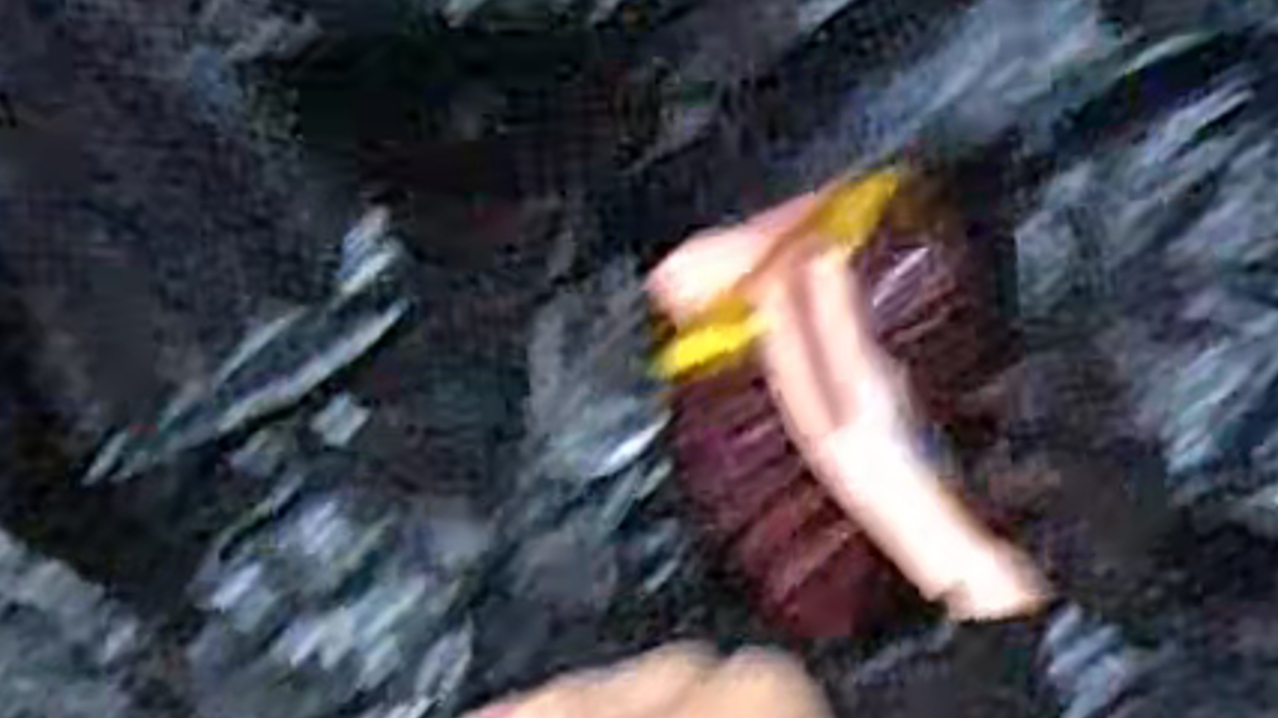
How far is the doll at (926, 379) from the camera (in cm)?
47.8
